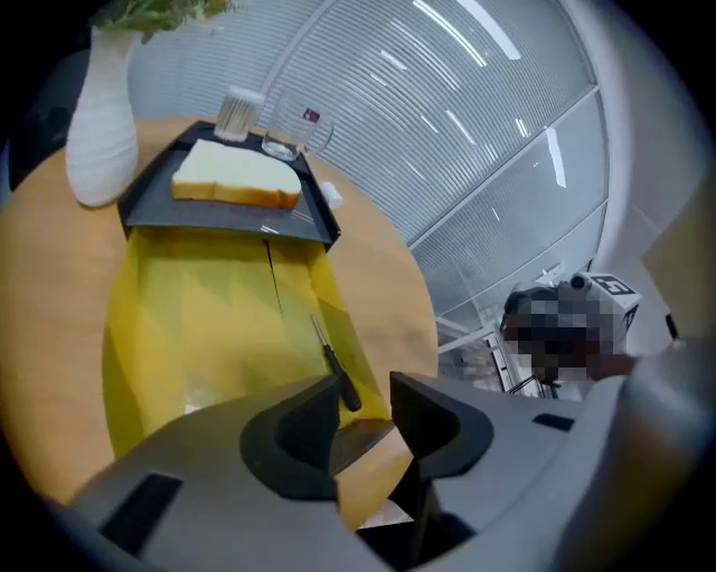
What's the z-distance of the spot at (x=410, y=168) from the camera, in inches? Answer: 27.1 inches or so.
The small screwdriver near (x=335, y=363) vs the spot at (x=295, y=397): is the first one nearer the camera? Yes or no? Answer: No.
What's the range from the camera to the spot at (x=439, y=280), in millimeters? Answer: I'd say 1358 millimeters.
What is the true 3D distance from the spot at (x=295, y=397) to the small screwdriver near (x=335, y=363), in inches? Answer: Straight line: 4.0 inches.
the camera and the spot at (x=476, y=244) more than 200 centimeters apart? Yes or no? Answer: No.
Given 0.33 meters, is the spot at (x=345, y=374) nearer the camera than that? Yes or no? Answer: Yes.
